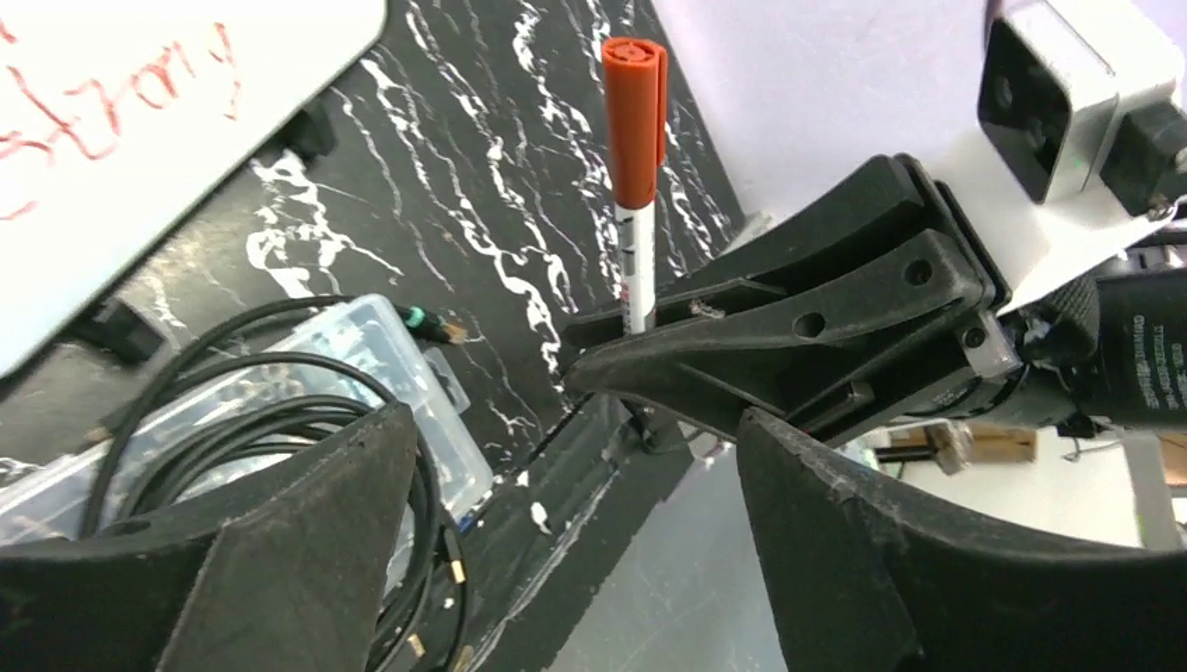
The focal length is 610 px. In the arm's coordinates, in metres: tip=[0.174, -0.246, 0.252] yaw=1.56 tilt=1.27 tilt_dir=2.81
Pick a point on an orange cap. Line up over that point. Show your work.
Orange cap: pixel (631, 56)
Spot straight below the gripper: (246, 458)
Offset right in the image ~ -0.027 m (measured in the arm's xy plane; from this camera angle, the point appears right of the landing spot)
Offset up in the image ~ 0.064 m
Image right, in the arm's axes = (cos(yaw), sin(yaw)) = (cos(1.56), sin(1.56)) = (0.011, 1.000)
Image up, in the arm's axes = (-sin(yaw), cos(yaw)) = (-1.000, 0.011)
Move = offset right * image right + offset up * image up = -0.027 * (0.011, 1.000) + 0.064 * (-1.000, 0.011) = (-0.064, -0.026) m
Target = tip + move = (0.174, -0.246) + (-0.064, -0.026) = (0.110, -0.272) m
Length of the move = sqrt((-0.064)**2 + (-0.026)**2) = 0.069 m
Lined up before the move (within 0.02 m)? 0.069 >= 0.02, so no
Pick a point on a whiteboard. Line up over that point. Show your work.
Whiteboard: pixel (150, 87)
Spot straight below the gripper: (246, 458)
Offset right in the image ~ -0.079 m
Offset up in the image ~ 0.134 m
Image right, in the arm's axes = (cos(yaw), sin(yaw)) = (cos(1.56), sin(1.56)) = (0.011, 1.000)
Image up, in the arm's axes = (-sin(yaw), cos(yaw)) = (-1.000, 0.011)
Move = offset right * image right + offset up * image up = -0.079 * (0.011, 1.000) + 0.134 * (-1.000, 0.011) = (-0.135, -0.078) m
Target = tip + move = (0.174, -0.246) + (-0.135, -0.078) = (0.039, -0.324) m
Length of the move = sqrt((-0.135)**2 + (-0.078)**2) = 0.156 m
Lined up before the move (within 0.02 m)? 0.156 >= 0.02, so no
